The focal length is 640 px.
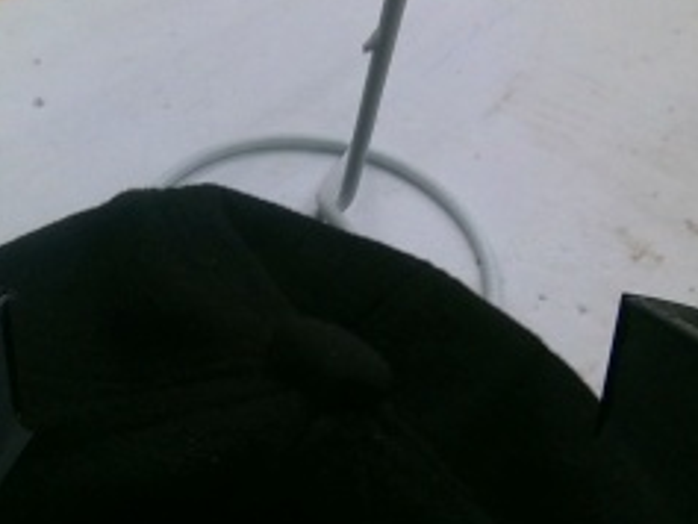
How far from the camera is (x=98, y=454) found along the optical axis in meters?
0.12

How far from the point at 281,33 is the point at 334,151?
0.326 ft

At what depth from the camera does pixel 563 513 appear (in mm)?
122

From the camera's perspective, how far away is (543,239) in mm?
265

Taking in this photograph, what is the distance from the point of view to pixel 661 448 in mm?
92

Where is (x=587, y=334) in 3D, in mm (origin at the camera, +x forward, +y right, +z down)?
(237, 81, 25)

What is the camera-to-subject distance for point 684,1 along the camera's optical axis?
42.5 centimetres

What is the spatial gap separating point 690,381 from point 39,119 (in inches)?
10.55

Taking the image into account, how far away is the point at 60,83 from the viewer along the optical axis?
288 millimetres

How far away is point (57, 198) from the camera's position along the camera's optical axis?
0.785 ft

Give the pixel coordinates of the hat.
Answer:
(254, 298)

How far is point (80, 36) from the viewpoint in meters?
0.32

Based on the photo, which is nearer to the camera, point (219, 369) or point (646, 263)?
point (219, 369)

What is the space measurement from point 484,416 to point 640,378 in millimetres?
47

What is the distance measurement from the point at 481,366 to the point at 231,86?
8.14 inches

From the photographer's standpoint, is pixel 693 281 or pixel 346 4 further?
pixel 346 4

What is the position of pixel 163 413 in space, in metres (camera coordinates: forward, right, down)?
(0.128, -0.039, 0.032)
